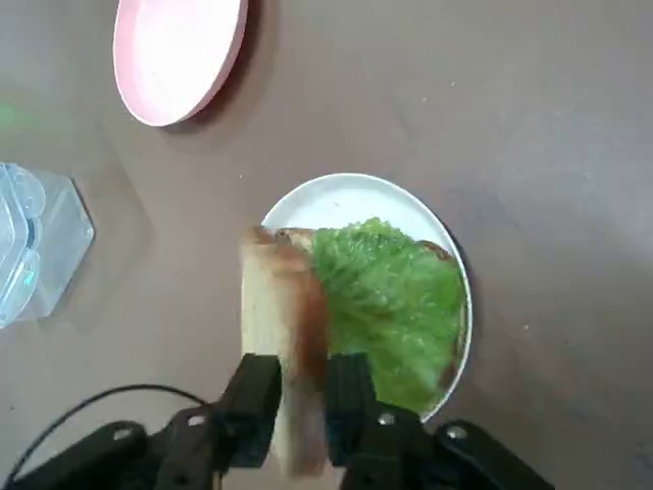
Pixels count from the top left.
The direct distance between the green lettuce leaf located at (x=394, y=296) and the small white plate located at (x=337, y=193) works out to 9.8 cm.
Relative to the camera, the green lettuce leaf located at (x=394, y=296) sits at a depth of 22.7 cm.
The distance separating the point at (x=229, y=202) and the point at (x=417, y=375) is roughly 23.4 cm.
Going straight from the point at (x=320, y=194) to the point at (x=249, y=429) covers 20.9 cm.
